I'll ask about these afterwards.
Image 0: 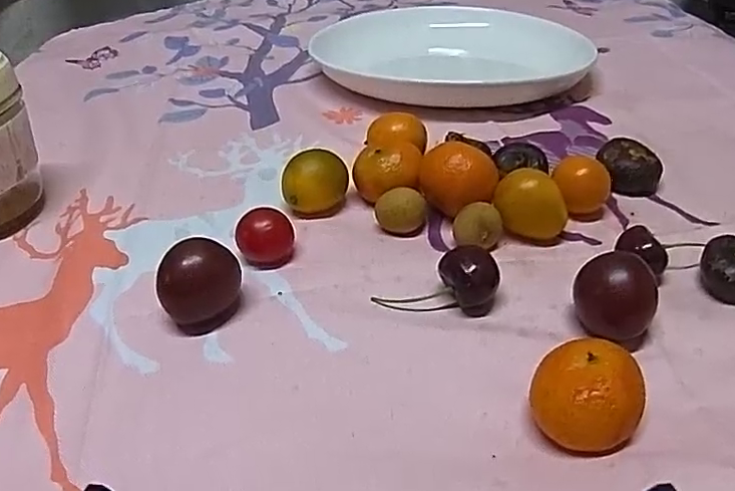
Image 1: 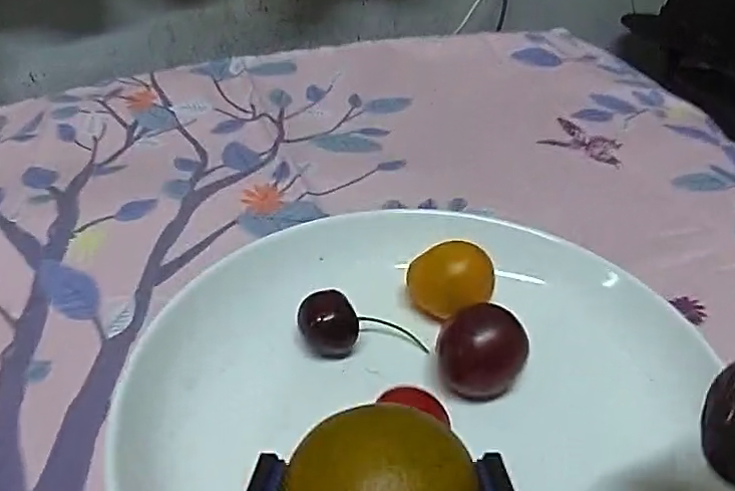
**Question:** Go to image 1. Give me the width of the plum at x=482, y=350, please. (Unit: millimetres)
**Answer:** 38 mm

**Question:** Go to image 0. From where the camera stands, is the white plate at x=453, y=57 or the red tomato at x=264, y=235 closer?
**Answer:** The red tomato

